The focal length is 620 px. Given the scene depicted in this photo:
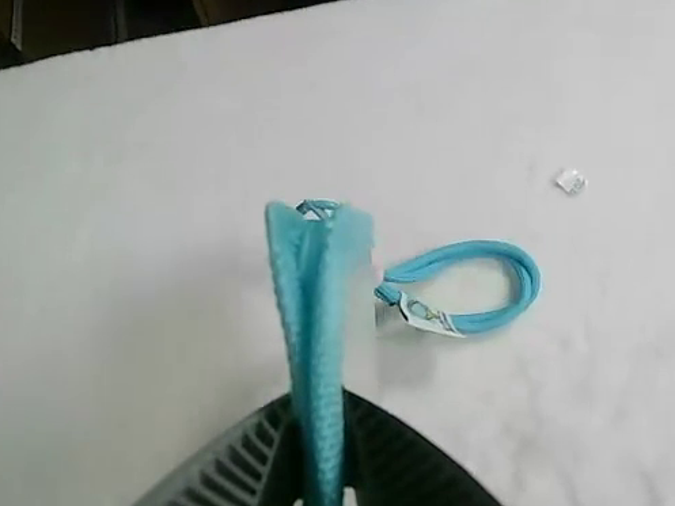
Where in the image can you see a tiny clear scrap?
(568, 182)

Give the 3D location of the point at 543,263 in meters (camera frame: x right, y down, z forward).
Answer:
(0.099, 0.005, 0.298)

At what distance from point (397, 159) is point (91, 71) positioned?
178mm

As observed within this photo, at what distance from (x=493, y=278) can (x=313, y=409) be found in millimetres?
197

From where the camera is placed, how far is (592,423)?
0.904 feet

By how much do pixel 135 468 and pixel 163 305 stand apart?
0.077m

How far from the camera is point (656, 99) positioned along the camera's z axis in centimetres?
32.0

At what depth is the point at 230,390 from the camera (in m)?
0.291

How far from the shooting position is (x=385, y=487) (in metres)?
0.104

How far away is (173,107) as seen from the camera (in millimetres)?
336

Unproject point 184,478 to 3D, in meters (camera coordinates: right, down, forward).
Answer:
(-0.025, 0.037, 0.100)

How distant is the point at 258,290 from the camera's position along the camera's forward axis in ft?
0.998

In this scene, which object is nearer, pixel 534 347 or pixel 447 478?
pixel 447 478

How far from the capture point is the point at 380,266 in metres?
0.301

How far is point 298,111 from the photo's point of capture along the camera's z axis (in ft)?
1.080

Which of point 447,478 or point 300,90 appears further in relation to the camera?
point 300,90

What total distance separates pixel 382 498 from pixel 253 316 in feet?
0.672
